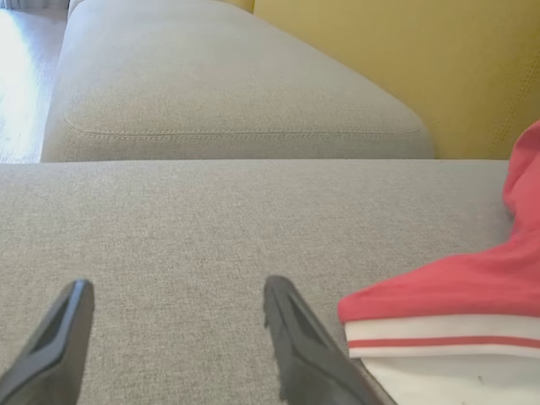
<question>What's the straight distance from point x=262, y=350 over to point x=168, y=339 in millimetres?</question>
<answer>Straight line: 45mm.</answer>
<question>Depth reading at point x=68, y=388 in millimetres?</question>
<answer>I'd say 74mm.</answer>
<question>So how far is point x=307, y=278 from point x=451, y=280 in millimetres?</question>
<answer>72mm</answer>
<question>How distant is point x=2, y=248 from point x=68, y=388 in millimetres?</question>
<answer>I'd say 202mm.</answer>
<question>Is the camera more than 1000mm away from point x=391, y=145?</question>
<answer>no</answer>
<question>Depth to point x=307, y=278, please. [millimetres]</question>
<answer>It's roughly 254mm from the lens.</answer>
<question>Is point x=262, y=350 nearer to the camera than point x=2, y=248, or the other way round?</question>
<answer>The nearer one is point x=262, y=350.</answer>
<question>Checking: how far is point x=168, y=339 from my camera right now in millimetres?</question>
<answer>The depth is 198mm.</answer>
